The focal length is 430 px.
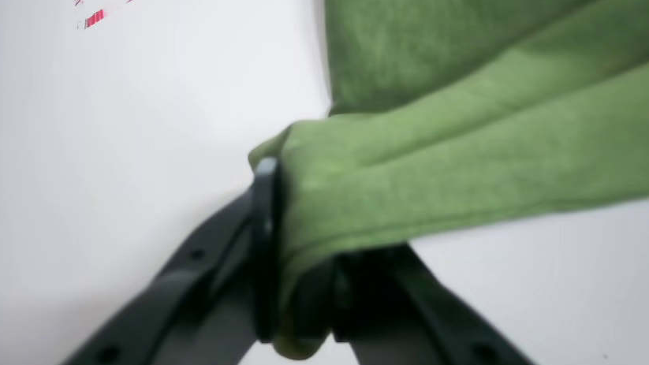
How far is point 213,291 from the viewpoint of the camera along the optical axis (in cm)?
7.5

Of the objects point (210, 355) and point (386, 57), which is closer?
point (210, 355)

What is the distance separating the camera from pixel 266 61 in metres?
0.248

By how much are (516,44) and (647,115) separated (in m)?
0.049

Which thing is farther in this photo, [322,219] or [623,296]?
[623,296]

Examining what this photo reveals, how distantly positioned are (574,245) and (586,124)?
45 millimetres

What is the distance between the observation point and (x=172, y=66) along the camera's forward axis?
0.950 feet

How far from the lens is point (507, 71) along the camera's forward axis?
0.162 metres

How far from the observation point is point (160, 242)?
0.272 m

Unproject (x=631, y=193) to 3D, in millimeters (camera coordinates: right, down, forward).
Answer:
(102, 4, 148)

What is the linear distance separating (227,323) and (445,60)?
0.136 metres

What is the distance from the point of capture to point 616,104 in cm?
14.4

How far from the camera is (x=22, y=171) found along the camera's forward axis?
1.223 ft

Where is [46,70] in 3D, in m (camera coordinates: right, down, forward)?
(-0.246, -0.099, 0.372)

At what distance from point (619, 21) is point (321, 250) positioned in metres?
0.134

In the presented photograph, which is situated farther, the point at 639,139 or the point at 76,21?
the point at 76,21

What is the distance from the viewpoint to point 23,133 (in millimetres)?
380

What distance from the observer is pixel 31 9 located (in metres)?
0.400

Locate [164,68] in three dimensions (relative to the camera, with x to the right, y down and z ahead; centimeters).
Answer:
(-11.0, -7.7, 29.3)

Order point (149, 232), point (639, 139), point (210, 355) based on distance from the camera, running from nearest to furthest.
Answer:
point (210, 355)
point (639, 139)
point (149, 232)

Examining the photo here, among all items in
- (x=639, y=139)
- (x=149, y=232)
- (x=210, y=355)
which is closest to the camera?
(x=210, y=355)

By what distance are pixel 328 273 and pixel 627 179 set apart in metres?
0.115

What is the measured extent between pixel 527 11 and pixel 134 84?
25.5 centimetres
